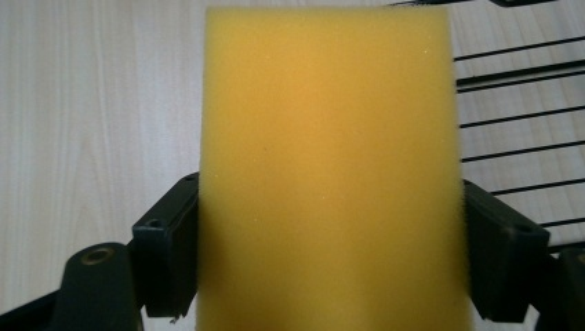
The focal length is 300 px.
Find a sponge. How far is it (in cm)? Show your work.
Pixel: (327, 173)
Endpoints: (200, 168), (458, 168)
Apparent size = 458 - 200 = 258 px
Real size: about 6.0 cm
Depth = focal length * real size / apparent size = 300 * 6.0 / 258 = 7.0 cm
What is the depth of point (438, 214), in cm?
6.8
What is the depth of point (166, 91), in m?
0.197
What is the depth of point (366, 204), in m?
0.066
